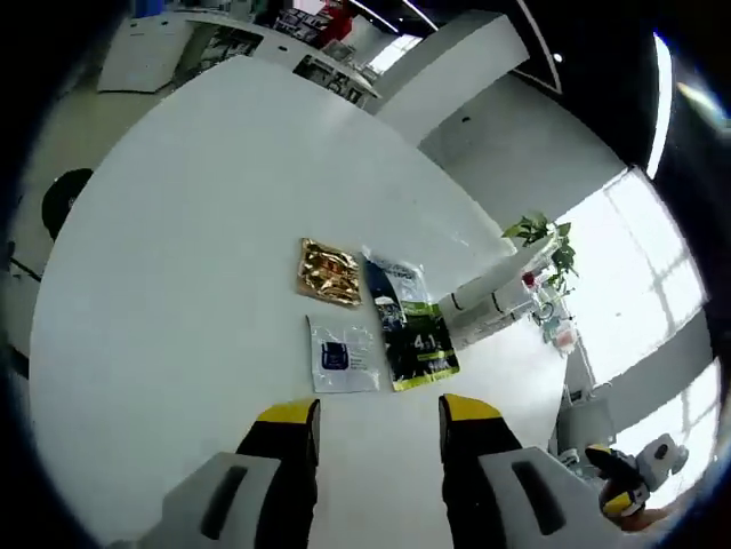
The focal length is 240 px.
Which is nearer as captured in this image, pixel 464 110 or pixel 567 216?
pixel 567 216

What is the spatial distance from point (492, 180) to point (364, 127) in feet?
7.790

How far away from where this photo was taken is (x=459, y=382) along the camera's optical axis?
0.282m

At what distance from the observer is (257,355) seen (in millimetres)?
147

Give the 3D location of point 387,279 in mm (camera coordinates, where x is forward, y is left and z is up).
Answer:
(275, -12, 12)

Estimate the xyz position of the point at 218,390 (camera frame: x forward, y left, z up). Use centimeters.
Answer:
(11.6, 9.8, -6.2)

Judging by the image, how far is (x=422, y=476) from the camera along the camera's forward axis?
172 millimetres

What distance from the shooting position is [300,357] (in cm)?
16.9

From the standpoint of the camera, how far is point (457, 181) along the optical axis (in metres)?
2.664

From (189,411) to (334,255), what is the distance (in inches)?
7.48

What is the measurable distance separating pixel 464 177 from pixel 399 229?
9.075ft

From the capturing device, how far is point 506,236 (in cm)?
111.8

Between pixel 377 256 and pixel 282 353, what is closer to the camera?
pixel 282 353

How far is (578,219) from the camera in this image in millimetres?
1732

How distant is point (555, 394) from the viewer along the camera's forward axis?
62.3cm

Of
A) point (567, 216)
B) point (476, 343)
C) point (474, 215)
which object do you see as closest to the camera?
point (476, 343)

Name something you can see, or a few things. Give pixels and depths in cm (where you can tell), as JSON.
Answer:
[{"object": "potted plant", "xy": [539, 232]}, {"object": "white table", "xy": [160, 240]}, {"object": "blue label", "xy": [343, 355], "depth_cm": 19.5}]

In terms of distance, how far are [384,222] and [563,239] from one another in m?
1.044
